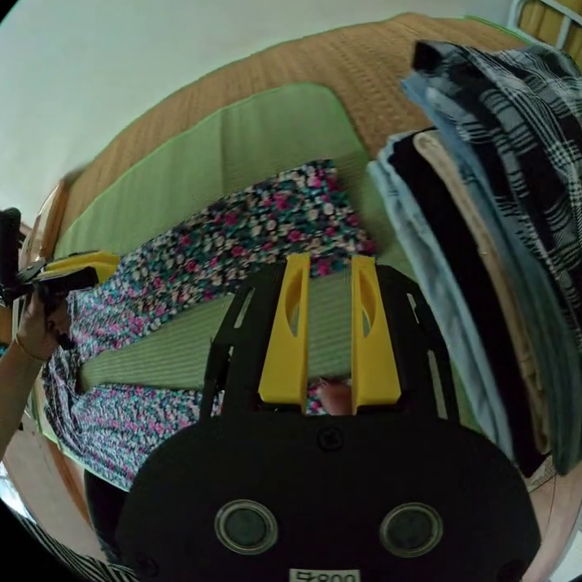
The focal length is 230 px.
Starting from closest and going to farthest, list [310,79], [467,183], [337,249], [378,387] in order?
[378,387]
[467,183]
[337,249]
[310,79]

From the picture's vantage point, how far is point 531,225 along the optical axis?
6.6cm

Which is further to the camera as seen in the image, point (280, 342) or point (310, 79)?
point (310, 79)

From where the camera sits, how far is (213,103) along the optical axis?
13.84 inches

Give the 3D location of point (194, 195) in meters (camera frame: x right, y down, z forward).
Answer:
(-0.143, -0.132, 0.303)

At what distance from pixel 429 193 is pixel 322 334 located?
0.151 m

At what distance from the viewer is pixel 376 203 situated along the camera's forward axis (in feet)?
0.700

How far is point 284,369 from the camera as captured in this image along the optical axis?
0.070 meters

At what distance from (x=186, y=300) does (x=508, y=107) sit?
322 mm

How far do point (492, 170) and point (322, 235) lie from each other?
0.526 ft

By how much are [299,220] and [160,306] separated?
20.3 centimetres

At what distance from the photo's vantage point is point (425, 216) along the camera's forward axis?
149 millimetres

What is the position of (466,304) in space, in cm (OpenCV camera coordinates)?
(12.9, 1.3, 13.9)

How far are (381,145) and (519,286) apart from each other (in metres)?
0.223

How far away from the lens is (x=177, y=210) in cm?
31.0

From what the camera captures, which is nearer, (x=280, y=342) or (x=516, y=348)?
(x=280, y=342)

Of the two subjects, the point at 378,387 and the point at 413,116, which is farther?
the point at 413,116

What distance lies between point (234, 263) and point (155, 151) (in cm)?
35.9

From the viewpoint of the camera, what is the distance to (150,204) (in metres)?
0.341

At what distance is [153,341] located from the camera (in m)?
0.283

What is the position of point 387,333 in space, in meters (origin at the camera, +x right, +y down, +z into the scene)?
(0.033, 0.015, 0.074)

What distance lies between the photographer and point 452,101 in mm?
75

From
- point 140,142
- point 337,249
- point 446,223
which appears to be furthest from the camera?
point 140,142
